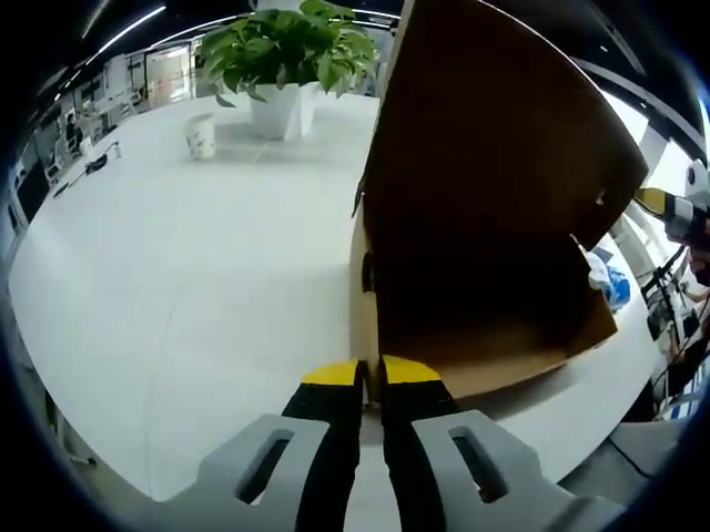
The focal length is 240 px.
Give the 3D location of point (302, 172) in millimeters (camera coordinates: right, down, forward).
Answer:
(-102, -137, 355)

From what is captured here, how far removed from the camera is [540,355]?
19.7 cm

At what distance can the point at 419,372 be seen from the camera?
90mm

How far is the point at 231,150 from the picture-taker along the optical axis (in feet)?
1.255

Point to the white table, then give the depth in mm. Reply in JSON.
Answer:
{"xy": [178, 288], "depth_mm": 192}

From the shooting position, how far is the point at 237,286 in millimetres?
211

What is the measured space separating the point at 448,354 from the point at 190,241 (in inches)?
12.45

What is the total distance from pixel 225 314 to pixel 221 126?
54.6 cm

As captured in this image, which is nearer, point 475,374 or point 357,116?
point 475,374

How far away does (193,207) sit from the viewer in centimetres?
26.9

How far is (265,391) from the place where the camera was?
0.155 m

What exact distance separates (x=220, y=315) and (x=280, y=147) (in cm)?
34.5

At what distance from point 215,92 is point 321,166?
311mm

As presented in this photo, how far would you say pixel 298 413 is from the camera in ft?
0.198

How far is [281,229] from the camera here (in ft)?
0.881

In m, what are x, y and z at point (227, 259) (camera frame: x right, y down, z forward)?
(-0.151, 0.003, 0.228)

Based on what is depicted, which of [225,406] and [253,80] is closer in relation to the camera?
[225,406]

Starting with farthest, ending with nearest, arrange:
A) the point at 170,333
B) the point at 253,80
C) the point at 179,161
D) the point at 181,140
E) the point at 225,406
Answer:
the point at 181,140, the point at 179,161, the point at 253,80, the point at 170,333, the point at 225,406

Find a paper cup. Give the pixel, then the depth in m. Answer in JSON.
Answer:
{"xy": [201, 135], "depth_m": 0.313}
